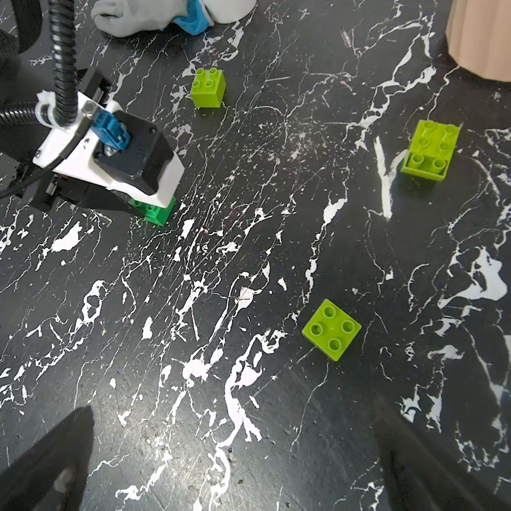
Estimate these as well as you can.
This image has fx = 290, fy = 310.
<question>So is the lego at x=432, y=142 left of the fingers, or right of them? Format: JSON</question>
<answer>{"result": "right"}</answer>
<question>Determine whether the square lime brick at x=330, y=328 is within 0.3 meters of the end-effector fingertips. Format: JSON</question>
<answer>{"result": true}</answer>
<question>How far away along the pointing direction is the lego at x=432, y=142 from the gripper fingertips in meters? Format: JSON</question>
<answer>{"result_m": 0.196}</answer>
